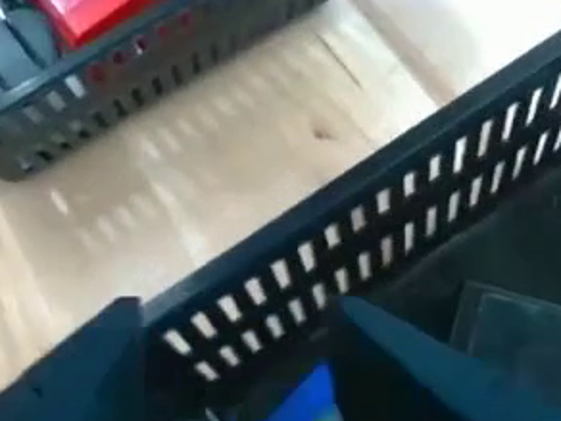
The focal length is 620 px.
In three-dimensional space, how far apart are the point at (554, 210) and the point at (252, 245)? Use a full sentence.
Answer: The point at (252, 245) lies at a distance from the point at (554, 210) of about 9.6 centimetres.
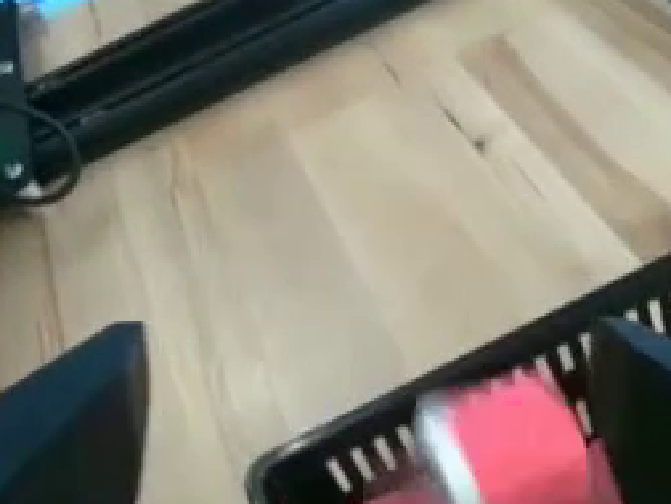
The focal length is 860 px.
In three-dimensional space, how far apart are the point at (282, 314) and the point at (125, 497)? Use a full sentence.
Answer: The point at (125, 497) lies at a distance from the point at (282, 314) of about 24.2 centimetres.
